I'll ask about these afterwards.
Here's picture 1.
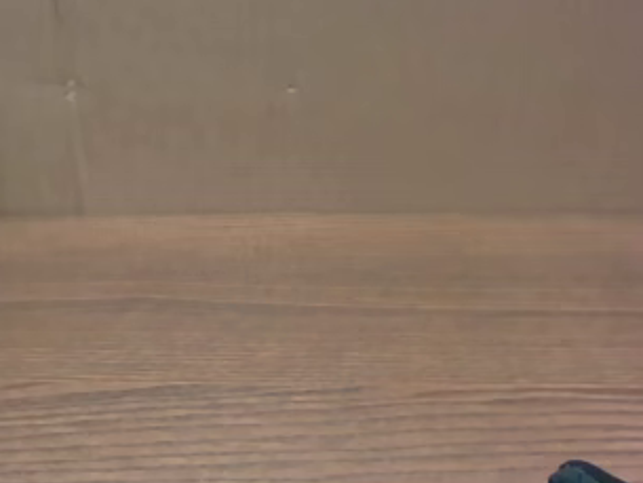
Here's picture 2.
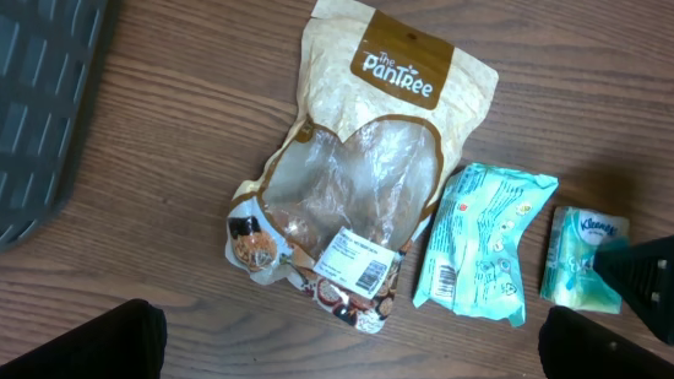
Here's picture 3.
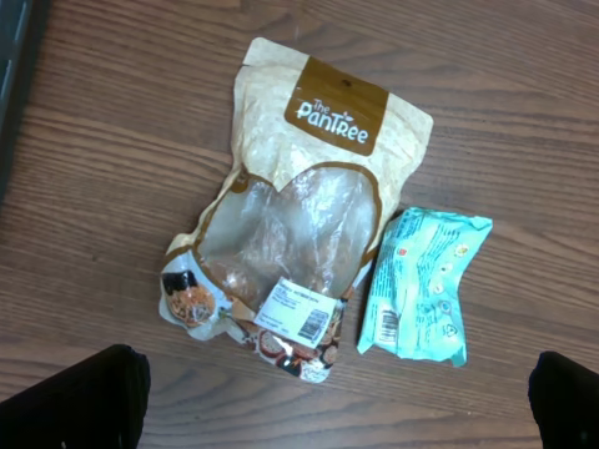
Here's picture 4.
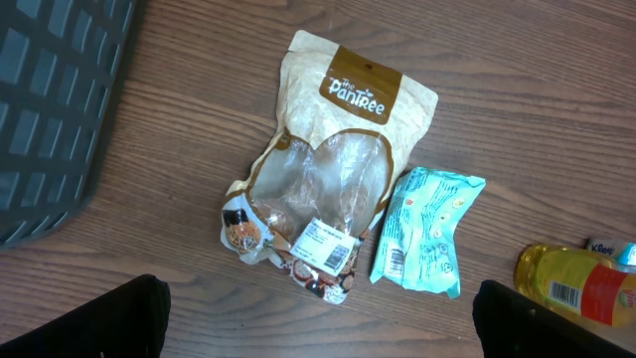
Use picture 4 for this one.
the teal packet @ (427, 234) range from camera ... 298 millimeters
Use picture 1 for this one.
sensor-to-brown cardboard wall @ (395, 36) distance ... 583 millimeters
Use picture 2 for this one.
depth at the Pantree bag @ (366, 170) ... 279 millimeters
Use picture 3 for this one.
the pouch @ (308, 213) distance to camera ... 283 millimeters
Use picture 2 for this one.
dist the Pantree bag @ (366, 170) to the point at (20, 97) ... 199 millimeters
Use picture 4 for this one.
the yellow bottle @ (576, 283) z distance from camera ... 268 millimeters
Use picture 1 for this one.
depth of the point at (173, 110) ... 594 millimeters
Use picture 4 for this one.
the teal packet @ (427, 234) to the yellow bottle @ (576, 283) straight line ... 125 millimeters
